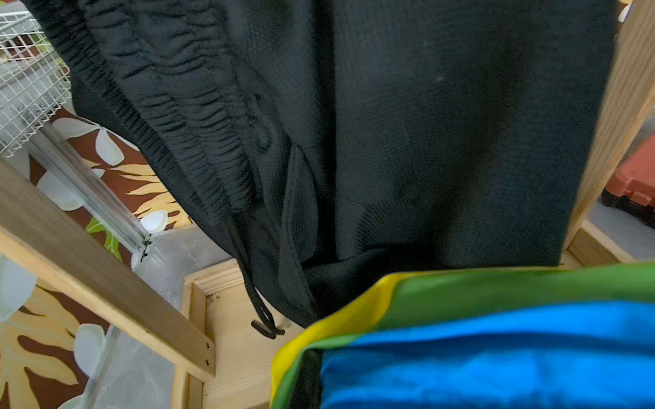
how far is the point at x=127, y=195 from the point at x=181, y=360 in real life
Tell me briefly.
~0.383 meters
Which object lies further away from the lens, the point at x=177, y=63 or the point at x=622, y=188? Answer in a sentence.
The more distant is the point at x=622, y=188.
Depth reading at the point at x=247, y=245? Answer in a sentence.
It's about 0.307 meters away.
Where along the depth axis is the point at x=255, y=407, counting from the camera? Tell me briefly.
Around 0.369 meters.
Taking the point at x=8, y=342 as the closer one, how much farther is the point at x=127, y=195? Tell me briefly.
Around 0.203 meters, I think.
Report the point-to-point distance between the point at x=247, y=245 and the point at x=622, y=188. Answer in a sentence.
It comes to 0.520 meters.
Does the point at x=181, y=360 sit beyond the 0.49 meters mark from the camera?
No
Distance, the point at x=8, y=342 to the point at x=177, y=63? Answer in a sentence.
They're about 0.516 meters apart.
